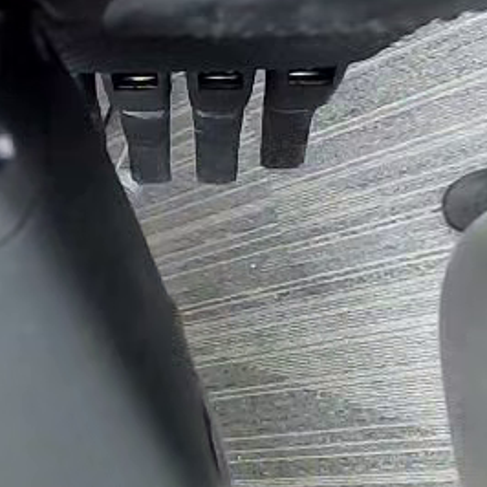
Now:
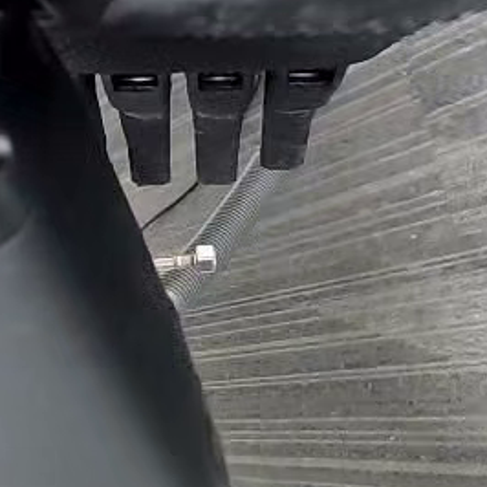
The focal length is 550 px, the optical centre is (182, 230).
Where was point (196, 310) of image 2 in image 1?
hidden
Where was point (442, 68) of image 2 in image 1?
hidden
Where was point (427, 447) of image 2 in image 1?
[269, 463]
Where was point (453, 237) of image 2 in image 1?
[284, 267]
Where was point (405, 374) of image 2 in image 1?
[248, 395]
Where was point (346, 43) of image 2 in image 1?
on the gripper
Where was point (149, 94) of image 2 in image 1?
on the gripper
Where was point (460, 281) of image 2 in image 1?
[293, 306]
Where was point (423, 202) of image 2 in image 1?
[261, 232]
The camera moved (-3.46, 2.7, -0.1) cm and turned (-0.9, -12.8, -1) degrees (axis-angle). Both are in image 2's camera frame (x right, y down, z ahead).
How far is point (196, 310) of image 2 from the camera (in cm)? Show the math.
Match in image 1: hidden, so can't triangulate
Estimated depth ≈ 87.4 cm
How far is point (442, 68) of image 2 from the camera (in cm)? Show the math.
Match in image 1: hidden, so can't triangulate
Estimated depth ≈ 60.7 cm
